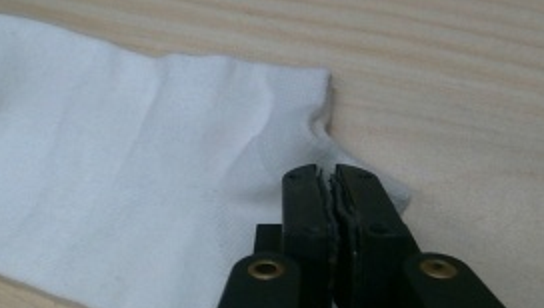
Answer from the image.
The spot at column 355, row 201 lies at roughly 0.08 metres from the camera.
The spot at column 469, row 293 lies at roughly 0.06 metres from the camera.
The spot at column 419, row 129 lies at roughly 0.12 metres from the camera.
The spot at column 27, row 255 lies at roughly 0.13 metres from the camera.
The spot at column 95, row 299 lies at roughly 0.11 metres from the camera.
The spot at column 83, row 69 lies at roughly 0.15 metres from the camera.
